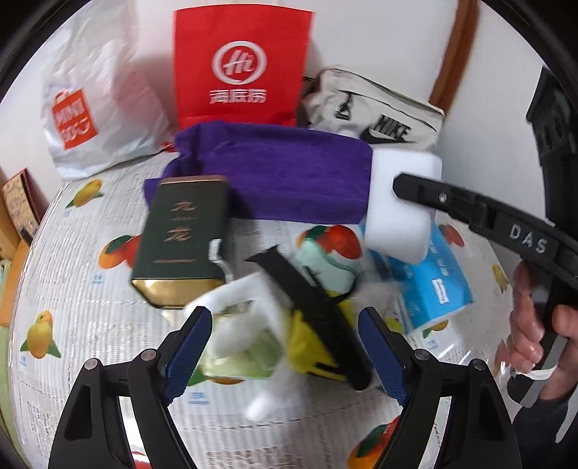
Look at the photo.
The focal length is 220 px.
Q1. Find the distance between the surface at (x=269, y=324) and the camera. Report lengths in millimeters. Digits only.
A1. 156

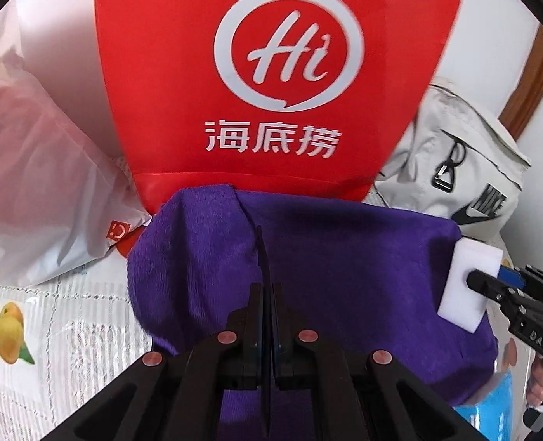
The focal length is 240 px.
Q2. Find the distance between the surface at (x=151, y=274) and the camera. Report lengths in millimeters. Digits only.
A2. 138

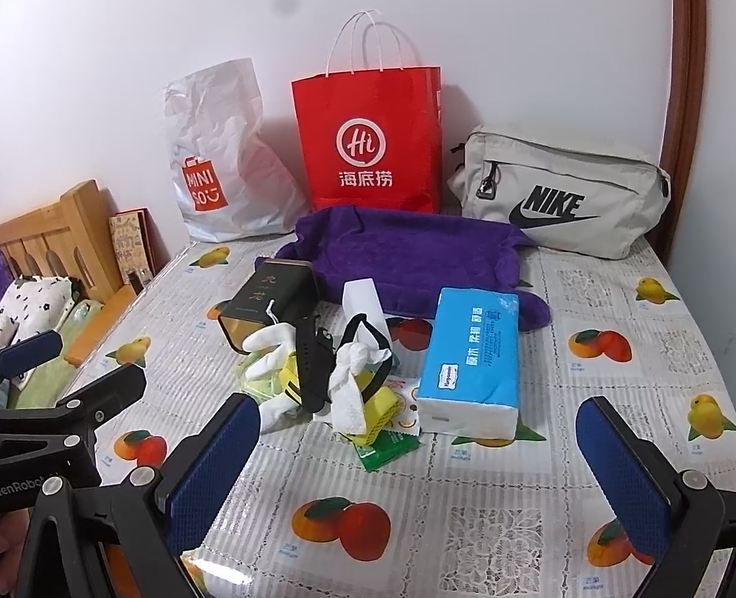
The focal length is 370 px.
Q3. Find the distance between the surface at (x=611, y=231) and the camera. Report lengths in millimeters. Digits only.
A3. 488

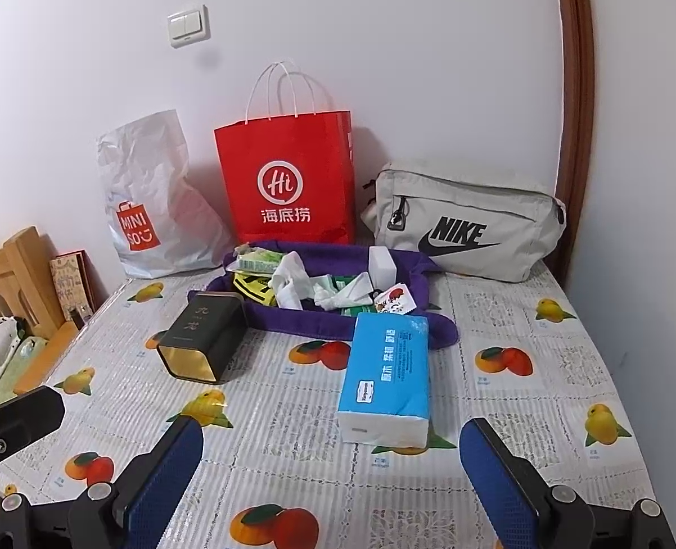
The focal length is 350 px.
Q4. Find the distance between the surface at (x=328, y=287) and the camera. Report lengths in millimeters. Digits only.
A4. 564

